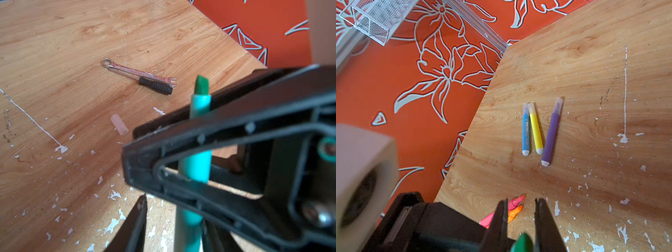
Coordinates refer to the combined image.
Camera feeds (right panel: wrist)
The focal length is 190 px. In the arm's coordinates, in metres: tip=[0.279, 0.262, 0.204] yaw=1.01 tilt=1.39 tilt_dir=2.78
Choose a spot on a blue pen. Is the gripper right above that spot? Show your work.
Blue pen: pixel (525, 128)
Where the gripper would land: (520, 208)
Offset right in the picture ≈ -0.153 m (as if seen from straight overhead; perspective puts the point's pixel right of the landing spot)
Offset up in the picture ≈ 0.243 m
Picture right, in the arm's axes = (cos(yaw), sin(yaw)) = (cos(1.01), sin(1.01)) = (0.532, 0.847)
Picture up, in the arm's axes = (-sin(yaw), cos(yaw)) = (-0.847, 0.532)
Move = offset right × picture right + offset up × picture up = -0.153 × (0.532, 0.847) + 0.243 × (-0.847, 0.532) = (-0.287, 0.000) m
New position = tip + move = (0.279, 0.262) + (-0.287, 0.000) = (-0.008, 0.262) m
Length of the move = √((-0.287)² + 0.000²) = 0.287 m
Lined up (within 0.02 m)? 0.287 ≥ 0.02, so no
